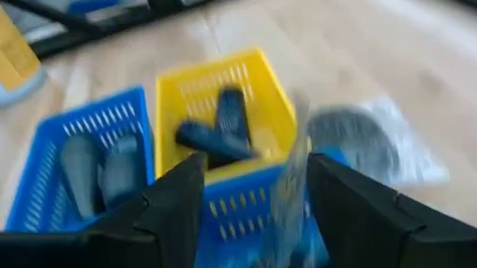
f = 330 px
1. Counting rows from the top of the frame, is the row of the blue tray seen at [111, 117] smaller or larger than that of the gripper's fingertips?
Smaller
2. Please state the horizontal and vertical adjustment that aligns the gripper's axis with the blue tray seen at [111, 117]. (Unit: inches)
Left 5.0 inches, down 2.8 inches
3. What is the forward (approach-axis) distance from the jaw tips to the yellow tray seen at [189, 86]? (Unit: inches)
9.2 inches
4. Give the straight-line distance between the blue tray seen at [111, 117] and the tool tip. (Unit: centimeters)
26.2 centimeters
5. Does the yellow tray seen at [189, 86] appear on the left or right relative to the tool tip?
Left
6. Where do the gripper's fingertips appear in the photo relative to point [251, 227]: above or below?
Above
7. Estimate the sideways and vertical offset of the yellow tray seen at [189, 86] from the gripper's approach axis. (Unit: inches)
Left 1.9 inches, down 1.6 inches
